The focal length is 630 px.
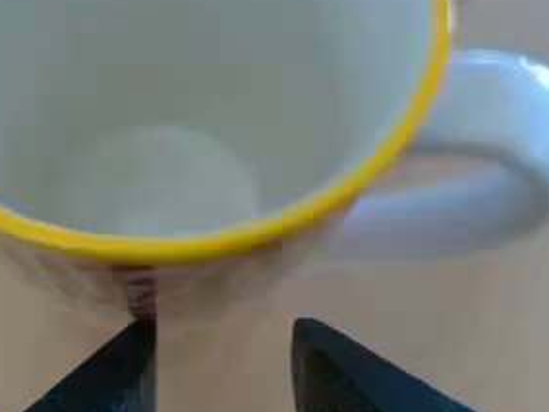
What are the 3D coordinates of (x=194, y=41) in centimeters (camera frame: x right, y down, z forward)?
(-1.6, -3.3, 12.6)

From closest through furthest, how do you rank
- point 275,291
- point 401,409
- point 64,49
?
point 401,409, point 64,49, point 275,291

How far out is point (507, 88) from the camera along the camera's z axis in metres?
0.098

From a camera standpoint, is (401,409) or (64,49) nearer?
(401,409)

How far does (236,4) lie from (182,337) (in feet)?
0.302

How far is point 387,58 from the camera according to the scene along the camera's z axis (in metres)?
0.096

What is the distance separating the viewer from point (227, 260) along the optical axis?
74 mm

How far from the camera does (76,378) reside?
7.6 centimetres

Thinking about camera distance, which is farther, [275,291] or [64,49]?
[275,291]

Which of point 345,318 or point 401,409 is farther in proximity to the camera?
point 345,318

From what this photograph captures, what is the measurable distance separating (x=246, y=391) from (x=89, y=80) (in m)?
0.091

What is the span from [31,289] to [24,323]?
0.010m

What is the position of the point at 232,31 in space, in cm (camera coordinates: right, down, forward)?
(-0.8, -3.3, 12.2)

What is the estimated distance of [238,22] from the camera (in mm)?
120

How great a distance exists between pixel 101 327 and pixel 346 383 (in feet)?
0.337

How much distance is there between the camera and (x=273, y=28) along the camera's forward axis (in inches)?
4.62

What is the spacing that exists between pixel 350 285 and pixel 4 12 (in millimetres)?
118

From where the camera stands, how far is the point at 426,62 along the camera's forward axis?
0.276 feet

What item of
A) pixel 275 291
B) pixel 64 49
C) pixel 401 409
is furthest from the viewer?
pixel 275 291

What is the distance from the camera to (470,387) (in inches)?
6.98

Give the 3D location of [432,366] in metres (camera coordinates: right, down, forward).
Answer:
(0.042, 0.044, 0.178)

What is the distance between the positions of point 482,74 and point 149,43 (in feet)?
0.208

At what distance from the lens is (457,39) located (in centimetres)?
22.1
